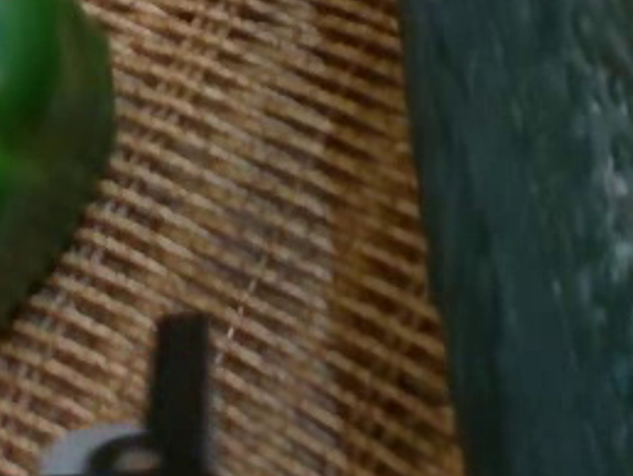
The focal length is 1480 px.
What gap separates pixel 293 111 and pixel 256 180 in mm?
15

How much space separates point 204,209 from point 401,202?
0.04 metres

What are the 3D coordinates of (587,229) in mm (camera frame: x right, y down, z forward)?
(33, -1, 187)

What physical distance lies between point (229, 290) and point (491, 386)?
94mm

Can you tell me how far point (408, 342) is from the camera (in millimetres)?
267

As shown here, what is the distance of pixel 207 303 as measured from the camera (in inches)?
10.76

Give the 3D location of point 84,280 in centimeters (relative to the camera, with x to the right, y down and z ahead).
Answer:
(-4.3, 0.8, 27.8)

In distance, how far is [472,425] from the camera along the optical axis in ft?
0.62

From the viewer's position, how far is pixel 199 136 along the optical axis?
284 mm

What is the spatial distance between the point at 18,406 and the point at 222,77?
73 mm

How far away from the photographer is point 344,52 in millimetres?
285

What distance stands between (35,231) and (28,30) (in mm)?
44

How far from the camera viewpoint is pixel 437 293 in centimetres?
20.3

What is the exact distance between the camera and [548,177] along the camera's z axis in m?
0.19

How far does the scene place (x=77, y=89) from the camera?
0.780ft

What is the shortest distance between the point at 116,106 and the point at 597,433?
5.52 inches

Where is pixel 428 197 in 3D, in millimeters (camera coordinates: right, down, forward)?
(16, -6, 209)

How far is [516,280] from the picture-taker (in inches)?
7.44
